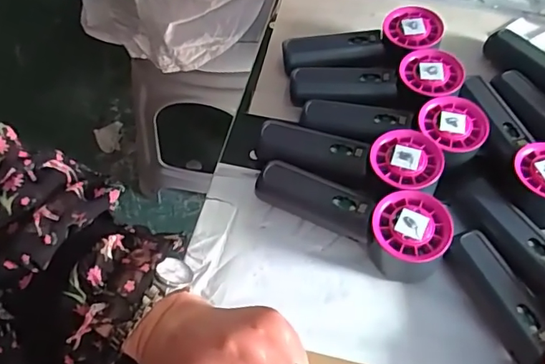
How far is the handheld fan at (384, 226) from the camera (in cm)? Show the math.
Endpoints: (270, 161), (438, 265)
Real size ~ 16.0 cm
Apparent size = sqrt((438 - 270)**2 + (265 - 161)**2) = 198 px
Focal length ~ 500 px
Depth = focal length * real size / apparent size = 500 * 16.0 / 198 = 40.4 cm
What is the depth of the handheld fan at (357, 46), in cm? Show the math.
Endpoints: (284, 70), (443, 23)
Real size ~ 16.7 cm
Apparent size = sqrt((443 - 284)**2 + (70 - 23)**2) = 166 px
Depth = focal length * real size / apparent size = 500 * 16.7 / 166 = 50.3 cm
